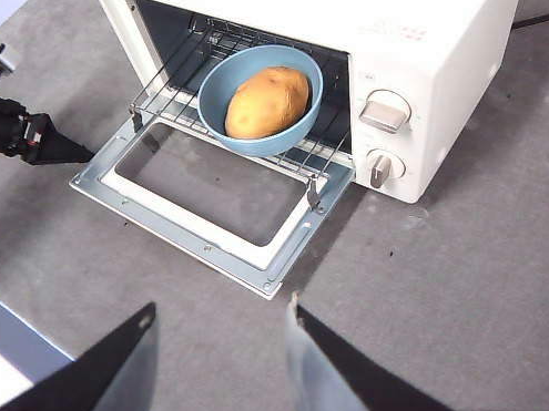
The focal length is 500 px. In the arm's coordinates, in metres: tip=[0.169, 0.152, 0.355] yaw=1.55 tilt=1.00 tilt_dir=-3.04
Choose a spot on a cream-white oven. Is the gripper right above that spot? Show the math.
Cream-white oven: at (415, 20)
Where the gripper would land: below the picture
Gap right in the picture ≈ 0.120 m
Gap up in the picture ≈ 0.278 m
Picture right, in the arm's axes = (cos(yaw), sin(yaw)) = (cos(1.55), sin(1.55)) = (0.021, 1.000)
Picture up, in the arm's axes = (-sin(yaw), cos(yaw)) = (-1.000, 0.021)
Move = gap right × picture right + gap up × picture up = 0.120 × (0.021, 1.000) + 0.278 × (-1.000, 0.021) = (-0.275, 0.126) m
Goal = tip + move = (0.169, 0.152) + (-0.275, 0.126) = (-0.106, 0.278) m
Length of the move = √((-0.275)² + 0.126²) = 0.302 m
Lined up (within 0.02 m)? 0.302 ≥ 0.02, so no
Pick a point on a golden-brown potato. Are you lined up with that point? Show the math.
Golden-brown potato: at (268, 102)
Where the gripper would land: below the picture
Gap right in the picture ≈ 0.006 m
Gap up in the picture ≈ 0.298 m
Picture right, in the arm's axes = (cos(yaw), sin(yaw)) = (cos(1.55), sin(1.55)) = (0.021, 1.000)
Picture up, in the arm's axes = (-sin(yaw), cos(yaw)) = (-1.000, 0.021)
Move = gap right × picture right + gap up × picture up = 0.006 × (0.021, 1.000) + 0.298 × (-1.000, 0.021) = (-0.298, 0.012) m
Goal = tip + move = (0.169, 0.152) + (-0.298, 0.012) = (-0.129, 0.164) m
Length of the move = √((-0.298)² + 0.012²) = 0.298 m
Lined up (within 0.02 m)? 0.298 ≥ 0.02, so no
